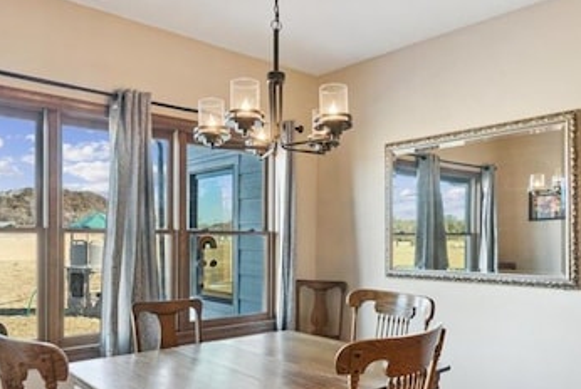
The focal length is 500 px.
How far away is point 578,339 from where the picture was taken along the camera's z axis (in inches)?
119

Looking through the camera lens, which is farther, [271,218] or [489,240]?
[271,218]

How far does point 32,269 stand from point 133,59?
1556mm

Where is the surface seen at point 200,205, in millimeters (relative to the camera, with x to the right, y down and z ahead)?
(-715, 96, 3950)

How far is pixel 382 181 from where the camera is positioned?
4177 mm

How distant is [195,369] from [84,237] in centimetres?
147

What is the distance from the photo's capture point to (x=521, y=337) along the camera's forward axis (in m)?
3.26

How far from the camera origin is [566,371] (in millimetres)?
3049

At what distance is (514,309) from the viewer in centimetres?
331

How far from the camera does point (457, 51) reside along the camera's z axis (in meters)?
3.77

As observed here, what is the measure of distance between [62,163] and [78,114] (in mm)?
330

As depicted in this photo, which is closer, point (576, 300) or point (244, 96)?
point (244, 96)

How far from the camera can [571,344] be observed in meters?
3.04

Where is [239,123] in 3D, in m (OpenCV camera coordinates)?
(-0.22, -0.30, 2.19)

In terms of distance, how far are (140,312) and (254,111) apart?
138cm

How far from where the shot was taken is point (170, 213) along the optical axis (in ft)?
12.1

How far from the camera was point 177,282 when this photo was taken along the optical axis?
3659 millimetres

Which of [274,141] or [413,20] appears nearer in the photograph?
[274,141]

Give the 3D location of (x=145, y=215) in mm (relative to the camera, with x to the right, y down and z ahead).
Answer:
(-964, 146, 3285)

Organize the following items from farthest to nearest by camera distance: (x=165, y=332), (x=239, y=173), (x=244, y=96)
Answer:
(x=239, y=173), (x=165, y=332), (x=244, y=96)

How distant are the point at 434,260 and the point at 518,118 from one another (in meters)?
1.13

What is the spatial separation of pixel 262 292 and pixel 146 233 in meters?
1.40

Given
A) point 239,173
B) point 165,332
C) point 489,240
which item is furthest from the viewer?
point 239,173
